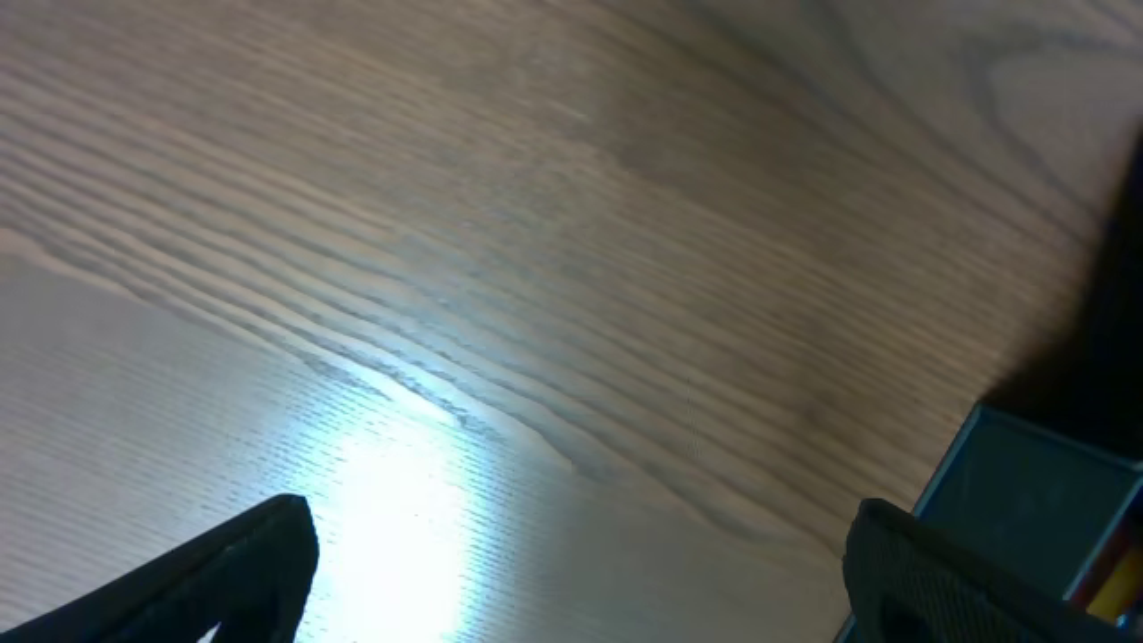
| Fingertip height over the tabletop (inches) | 7.1 |
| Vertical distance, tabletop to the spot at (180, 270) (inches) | 0.0 |
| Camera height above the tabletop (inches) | 10.6 |
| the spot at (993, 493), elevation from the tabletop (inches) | 1.2 |
